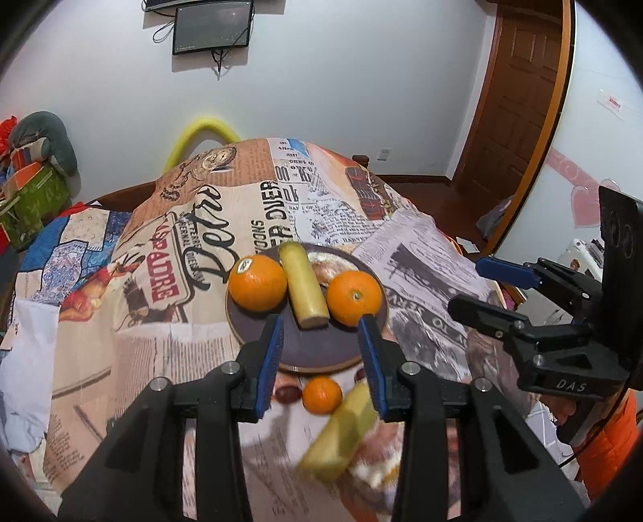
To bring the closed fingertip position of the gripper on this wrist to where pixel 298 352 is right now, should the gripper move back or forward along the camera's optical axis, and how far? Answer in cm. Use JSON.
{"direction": "forward", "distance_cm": 11.6}

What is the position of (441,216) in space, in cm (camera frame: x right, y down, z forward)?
(89.9, -32.3, 171.0)

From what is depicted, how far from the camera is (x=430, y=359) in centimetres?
25.5

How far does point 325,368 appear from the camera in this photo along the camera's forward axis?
225 mm

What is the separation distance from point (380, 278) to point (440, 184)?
2.248 metres

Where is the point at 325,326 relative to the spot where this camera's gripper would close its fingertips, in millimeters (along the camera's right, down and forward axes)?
(3, 43, 150)

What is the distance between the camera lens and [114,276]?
269mm

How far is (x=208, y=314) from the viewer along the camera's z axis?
0.865ft

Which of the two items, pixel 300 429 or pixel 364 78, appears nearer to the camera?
pixel 300 429

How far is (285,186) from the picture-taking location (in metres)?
0.522

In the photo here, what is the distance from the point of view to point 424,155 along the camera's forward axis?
191.1 cm

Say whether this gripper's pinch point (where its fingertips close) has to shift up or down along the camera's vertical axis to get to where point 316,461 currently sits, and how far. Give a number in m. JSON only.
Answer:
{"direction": "down", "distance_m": 0.125}

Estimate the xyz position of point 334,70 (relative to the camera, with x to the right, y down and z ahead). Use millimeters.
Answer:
(73, -1128, 1162)

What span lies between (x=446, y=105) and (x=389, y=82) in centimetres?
64.3

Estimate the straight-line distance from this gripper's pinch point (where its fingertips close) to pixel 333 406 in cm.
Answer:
11.7

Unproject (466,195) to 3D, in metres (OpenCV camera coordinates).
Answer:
(1.344, -0.595, 1.973)

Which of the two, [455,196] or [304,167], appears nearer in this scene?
[304,167]

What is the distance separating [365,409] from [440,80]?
84.05 inches

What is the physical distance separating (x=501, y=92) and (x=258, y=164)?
2.104 m

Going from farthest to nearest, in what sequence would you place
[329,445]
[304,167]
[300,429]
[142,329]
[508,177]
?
[508,177], [304,167], [142,329], [300,429], [329,445]

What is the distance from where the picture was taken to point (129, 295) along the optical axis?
25.2cm

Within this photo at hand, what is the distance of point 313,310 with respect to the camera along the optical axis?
257mm

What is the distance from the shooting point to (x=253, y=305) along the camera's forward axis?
0.255 m

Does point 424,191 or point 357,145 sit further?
point 424,191

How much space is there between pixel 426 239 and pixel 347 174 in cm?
29.4

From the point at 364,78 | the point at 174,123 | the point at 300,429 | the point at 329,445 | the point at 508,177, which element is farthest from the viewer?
the point at 508,177

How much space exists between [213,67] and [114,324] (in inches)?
52.23
